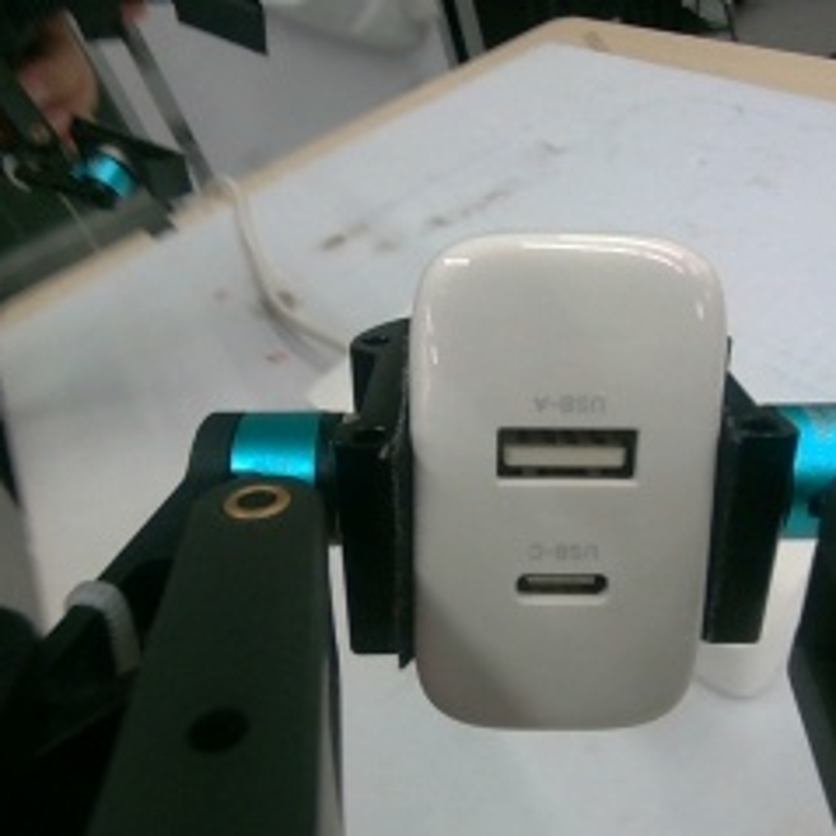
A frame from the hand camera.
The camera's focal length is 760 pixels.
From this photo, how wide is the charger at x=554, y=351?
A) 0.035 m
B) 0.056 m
A) 0.035 m
